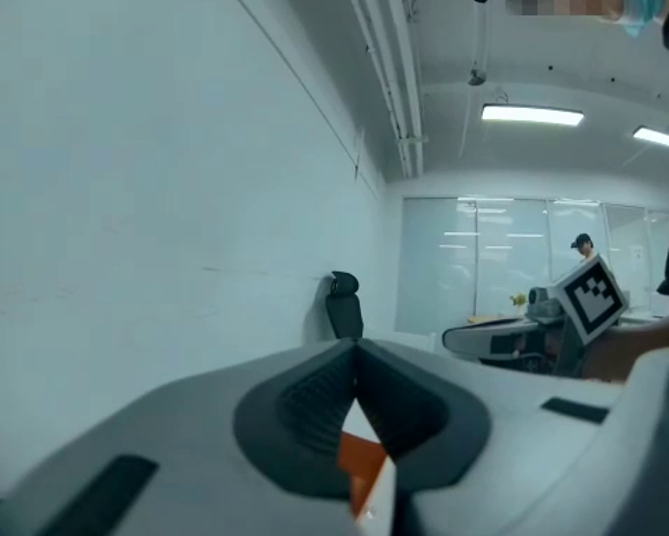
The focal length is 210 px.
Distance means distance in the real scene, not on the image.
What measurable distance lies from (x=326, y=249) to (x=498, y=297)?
2.496 meters

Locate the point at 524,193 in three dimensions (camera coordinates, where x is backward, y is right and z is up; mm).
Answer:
(-2272, 2792, 1015)

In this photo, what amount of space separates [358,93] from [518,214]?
8.943 ft

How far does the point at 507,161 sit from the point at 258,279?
146.36 inches

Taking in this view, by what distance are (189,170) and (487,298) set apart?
3225 millimetres

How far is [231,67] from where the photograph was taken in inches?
21.88

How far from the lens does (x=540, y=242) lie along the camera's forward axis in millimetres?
2171

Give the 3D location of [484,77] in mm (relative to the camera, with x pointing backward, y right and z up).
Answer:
(-1091, 1276, 1603)

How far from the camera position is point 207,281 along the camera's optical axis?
67.6cm

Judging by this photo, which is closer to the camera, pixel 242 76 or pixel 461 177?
pixel 242 76

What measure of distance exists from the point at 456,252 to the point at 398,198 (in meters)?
1.195

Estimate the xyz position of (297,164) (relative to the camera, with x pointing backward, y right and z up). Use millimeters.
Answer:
(-1046, -209, 552)

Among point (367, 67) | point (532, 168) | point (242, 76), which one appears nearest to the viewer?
point (242, 76)

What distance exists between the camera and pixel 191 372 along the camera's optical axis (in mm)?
621

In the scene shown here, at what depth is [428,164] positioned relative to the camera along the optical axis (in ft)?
9.338

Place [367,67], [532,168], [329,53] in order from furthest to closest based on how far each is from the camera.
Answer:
[532,168], [367,67], [329,53]

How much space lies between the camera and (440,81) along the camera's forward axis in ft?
5.684

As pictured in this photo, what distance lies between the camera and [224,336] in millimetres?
754

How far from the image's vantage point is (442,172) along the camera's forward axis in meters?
2.758

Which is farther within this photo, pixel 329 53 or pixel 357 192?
pixel 357 192

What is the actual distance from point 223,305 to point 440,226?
2.867 meters

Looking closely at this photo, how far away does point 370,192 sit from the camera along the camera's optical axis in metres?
2.315

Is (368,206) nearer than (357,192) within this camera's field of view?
No
